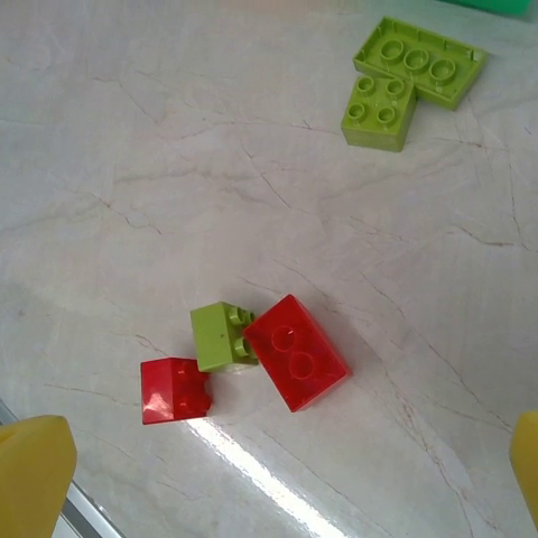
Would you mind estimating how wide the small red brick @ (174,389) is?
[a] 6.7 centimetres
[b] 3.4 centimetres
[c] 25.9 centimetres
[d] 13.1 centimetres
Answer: [b] 3.4 centimetres
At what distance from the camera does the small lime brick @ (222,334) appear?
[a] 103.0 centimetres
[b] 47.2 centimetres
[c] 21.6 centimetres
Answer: [c] 21.6 centimetres
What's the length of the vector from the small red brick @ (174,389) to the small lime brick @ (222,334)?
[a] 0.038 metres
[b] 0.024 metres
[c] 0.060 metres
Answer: [a] 0.038 metres
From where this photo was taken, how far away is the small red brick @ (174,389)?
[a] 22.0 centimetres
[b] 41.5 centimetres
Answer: [a] 22.0 centimetres
